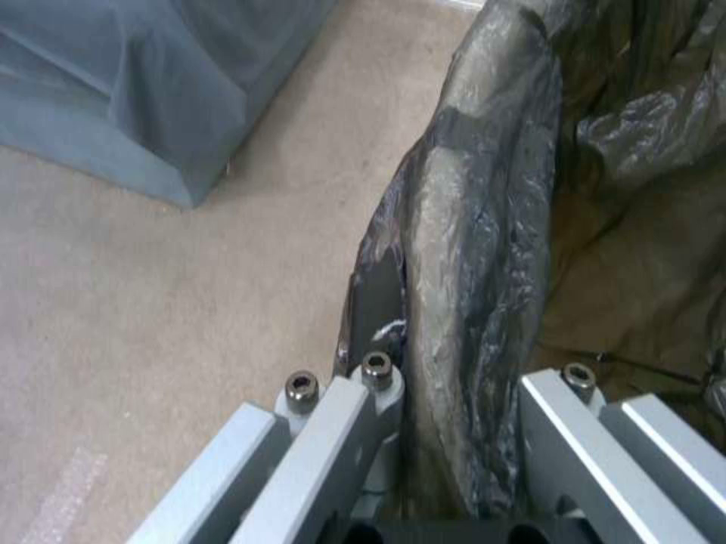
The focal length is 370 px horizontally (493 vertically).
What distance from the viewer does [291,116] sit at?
2.721ft

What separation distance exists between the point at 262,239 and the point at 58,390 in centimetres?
33.8

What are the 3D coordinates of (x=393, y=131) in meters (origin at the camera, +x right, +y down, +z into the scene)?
(0.062, -0.232, 0.794)

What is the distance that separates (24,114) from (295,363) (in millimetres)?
639

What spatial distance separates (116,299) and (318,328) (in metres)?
0.343

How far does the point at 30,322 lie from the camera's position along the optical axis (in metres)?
0.593

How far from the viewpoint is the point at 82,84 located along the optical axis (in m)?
0.551

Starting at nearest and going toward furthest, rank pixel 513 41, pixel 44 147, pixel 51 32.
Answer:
1. pixel 513 41
2. pixel 51 32
3. pixel 44 147

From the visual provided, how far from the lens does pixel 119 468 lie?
47.8 centimetres

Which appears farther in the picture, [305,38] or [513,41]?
[305,38]

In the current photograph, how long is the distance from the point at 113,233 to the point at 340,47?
62.4 cm

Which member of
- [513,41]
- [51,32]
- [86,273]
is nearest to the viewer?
[513,41]

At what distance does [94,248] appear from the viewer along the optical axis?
2.187 ft

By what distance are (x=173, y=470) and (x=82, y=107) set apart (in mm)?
474

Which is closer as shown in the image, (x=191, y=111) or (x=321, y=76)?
(x=191, y=111)

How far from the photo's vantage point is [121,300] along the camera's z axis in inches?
24.05

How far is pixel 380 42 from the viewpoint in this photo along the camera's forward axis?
0.967 m

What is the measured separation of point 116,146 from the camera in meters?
0.648

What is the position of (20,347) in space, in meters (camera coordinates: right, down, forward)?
(-0.530, 0.082, 0.570)

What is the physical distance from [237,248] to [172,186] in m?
0.150

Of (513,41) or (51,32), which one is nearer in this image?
(513,41)

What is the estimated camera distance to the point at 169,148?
1.843ft

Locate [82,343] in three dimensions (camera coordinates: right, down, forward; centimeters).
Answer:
(-43.6, 7.7, 57.2)
